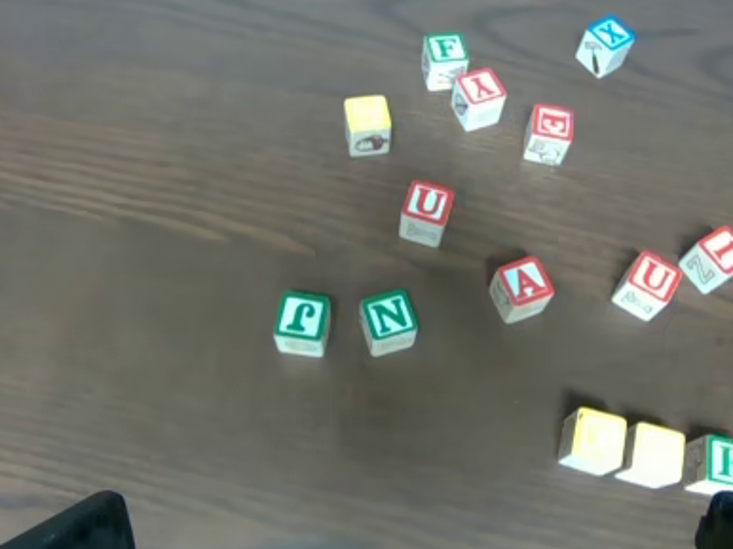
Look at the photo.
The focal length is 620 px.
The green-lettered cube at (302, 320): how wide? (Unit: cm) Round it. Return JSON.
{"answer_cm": 3}
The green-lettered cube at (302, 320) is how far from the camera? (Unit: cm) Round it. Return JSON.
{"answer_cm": 38}
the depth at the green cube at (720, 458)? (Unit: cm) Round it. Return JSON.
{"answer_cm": 36}
